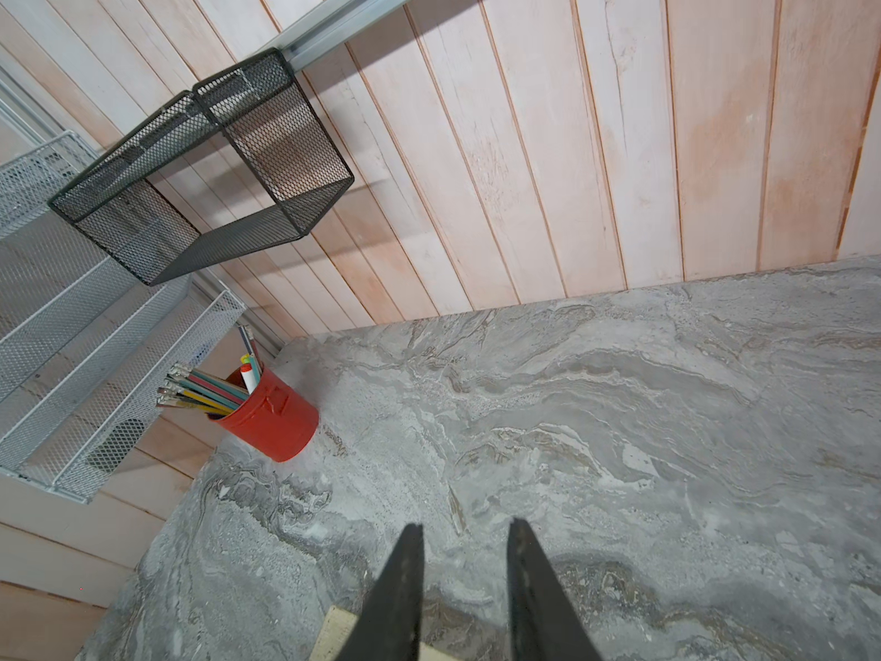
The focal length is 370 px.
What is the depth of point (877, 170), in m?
0.342
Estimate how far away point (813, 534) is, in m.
0.268
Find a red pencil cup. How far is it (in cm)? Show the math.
Position in the image: (273, 421)
Edges: (247, 400), (304, 446)
Size in the image = √((304 − 247)² + (446 − 400)²) = 73 px
Physical size ≈ 10.6 cm
Depth = focal length × physical size ÷ size in the image = 370 × 10.6 ÷ 73 = 53.7 cm
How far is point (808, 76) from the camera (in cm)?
31.1
